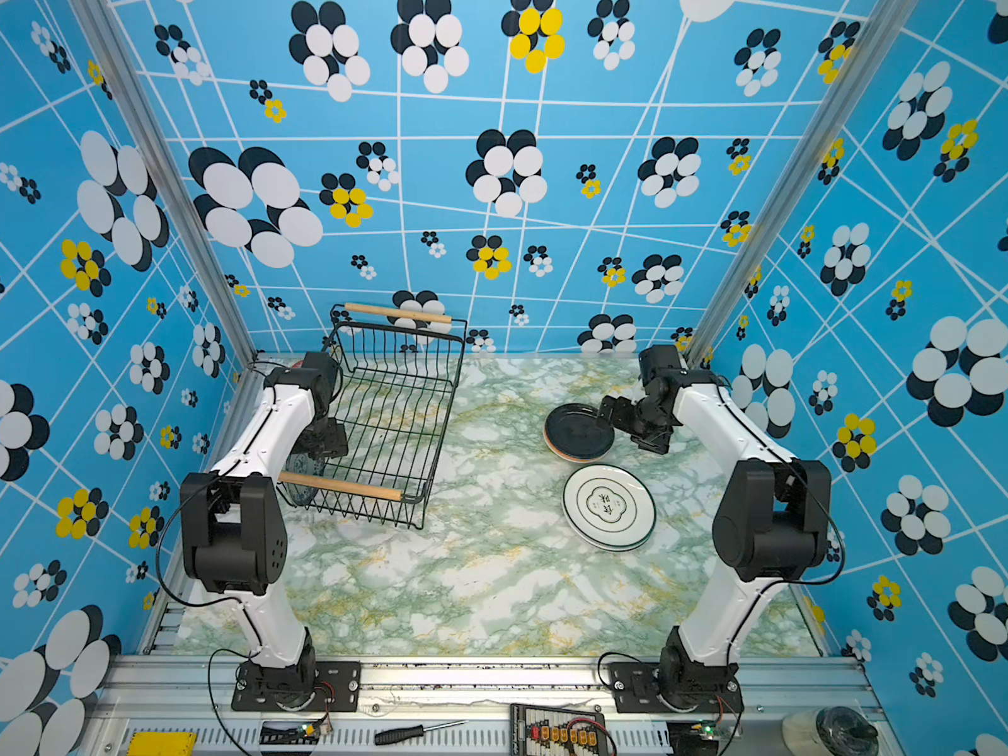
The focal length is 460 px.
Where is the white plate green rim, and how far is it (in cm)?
(607, 506), 92.3 cm
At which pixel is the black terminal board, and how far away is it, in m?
(537, 729), 0.699 m
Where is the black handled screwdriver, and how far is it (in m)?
(417, 730), 0.712 m
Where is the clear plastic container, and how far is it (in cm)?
(826, 730), 62.7 cm
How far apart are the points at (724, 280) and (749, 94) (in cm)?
39.7
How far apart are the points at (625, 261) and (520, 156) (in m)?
0.359
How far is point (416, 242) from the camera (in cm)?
102.1
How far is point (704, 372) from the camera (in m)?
0.701
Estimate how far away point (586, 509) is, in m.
0.922
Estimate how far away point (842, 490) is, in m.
0.806
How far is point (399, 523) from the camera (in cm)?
90.6
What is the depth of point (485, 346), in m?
1.252
